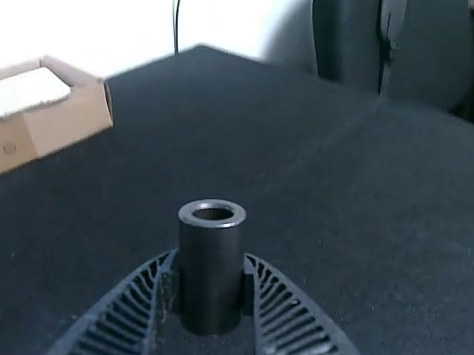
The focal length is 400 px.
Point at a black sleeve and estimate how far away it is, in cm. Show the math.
Location: (212, 243)
Opposite edges: (207, 335), (213, 198)
Size in the image = sqrt((213 - 207)^2 + (335 - 198)^2) = 137 px
Physical size ≈ 4.2 cm
Distance = focal length * physical size / size in the image = 400 * 4.2 / 137 = 12.3 cm
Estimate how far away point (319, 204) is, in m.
0.313
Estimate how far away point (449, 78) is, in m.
0.827
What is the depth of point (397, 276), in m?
0.259
